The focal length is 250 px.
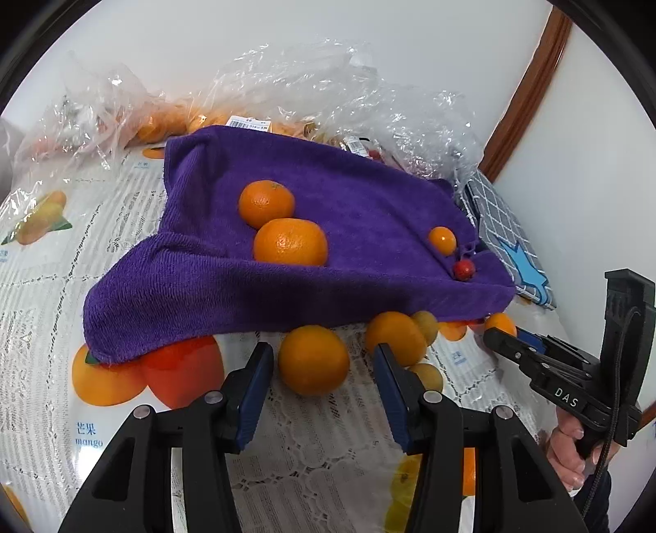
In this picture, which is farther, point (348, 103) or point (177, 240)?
point (348, 103)

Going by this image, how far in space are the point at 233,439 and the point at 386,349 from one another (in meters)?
0.07

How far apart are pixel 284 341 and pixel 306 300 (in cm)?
2.6

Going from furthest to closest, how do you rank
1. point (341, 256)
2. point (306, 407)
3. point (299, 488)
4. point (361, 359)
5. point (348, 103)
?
point (348, 103) → point (341, 256) → point (361, 359) → point (306, 407) → point (299, 488)

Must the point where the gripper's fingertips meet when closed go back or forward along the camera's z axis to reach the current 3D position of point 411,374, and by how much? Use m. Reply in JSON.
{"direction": "back", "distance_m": 0.042}

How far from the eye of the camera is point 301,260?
0.13 metres

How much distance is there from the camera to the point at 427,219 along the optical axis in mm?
315

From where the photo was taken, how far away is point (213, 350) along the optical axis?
0.12 meters

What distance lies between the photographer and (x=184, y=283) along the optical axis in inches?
3.87

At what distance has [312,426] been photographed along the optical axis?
11.0 cm

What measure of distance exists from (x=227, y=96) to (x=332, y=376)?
1.169 feet

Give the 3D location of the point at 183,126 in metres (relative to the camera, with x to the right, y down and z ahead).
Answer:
(-0.187, -0.211, 0.249)

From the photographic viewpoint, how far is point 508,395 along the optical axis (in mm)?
168

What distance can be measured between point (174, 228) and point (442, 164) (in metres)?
0.41

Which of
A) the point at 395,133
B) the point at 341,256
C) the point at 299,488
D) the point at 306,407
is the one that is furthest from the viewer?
the point at 395,133

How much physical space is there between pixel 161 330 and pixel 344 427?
10.3cm

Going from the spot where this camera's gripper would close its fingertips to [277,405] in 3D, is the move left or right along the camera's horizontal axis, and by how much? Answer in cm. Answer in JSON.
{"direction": "left", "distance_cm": 2.2}

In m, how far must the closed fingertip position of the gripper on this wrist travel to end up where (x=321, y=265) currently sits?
0.05

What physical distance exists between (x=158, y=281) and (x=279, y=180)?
0.598 ft

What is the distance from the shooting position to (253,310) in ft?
0.40

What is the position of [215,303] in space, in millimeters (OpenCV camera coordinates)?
(-51, 9, 111)

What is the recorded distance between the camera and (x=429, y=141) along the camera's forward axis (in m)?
0.34

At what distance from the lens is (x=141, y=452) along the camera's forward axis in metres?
0.04

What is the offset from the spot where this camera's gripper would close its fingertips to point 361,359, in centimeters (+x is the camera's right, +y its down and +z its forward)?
(2.3, 1.1, 1.7)

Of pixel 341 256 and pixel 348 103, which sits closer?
pixel 341 256

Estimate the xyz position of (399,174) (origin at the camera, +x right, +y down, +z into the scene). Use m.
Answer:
(0.104, -0.151, 0.315)

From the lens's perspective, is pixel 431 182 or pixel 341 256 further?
pixel 431 182
